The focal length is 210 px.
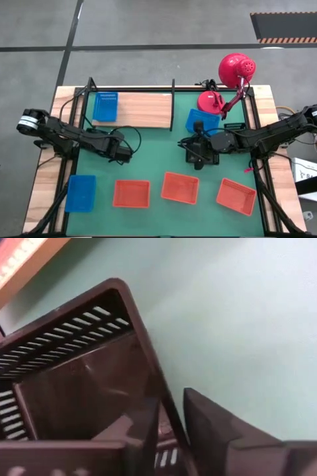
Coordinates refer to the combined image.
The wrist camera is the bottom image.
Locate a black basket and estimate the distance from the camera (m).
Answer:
(70, 390), 0.155 m

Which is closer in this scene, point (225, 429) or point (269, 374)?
point (225, 429)

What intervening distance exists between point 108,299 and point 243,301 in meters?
0.082

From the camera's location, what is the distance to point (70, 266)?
156 millimetres

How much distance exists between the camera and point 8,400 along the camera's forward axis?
154 mm

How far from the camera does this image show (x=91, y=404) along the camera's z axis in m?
0.153

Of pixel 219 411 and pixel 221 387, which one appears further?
pixel 221 387

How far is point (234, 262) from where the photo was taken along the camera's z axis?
0.131 metres

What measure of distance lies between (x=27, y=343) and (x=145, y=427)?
0.086m

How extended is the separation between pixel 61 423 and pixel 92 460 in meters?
0.143

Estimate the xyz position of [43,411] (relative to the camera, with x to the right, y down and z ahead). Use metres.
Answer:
(-0.089, 0.042, 0.161)

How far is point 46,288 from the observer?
162mm

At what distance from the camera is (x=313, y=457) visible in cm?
3.6

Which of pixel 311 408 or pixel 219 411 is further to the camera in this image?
pixel 311 408

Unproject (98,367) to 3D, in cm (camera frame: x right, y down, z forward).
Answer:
(-4.2, 0.7, 14.9)

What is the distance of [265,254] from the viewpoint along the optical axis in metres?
0.127

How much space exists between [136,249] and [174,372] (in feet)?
0.285

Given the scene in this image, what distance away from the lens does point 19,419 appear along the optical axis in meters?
0.158
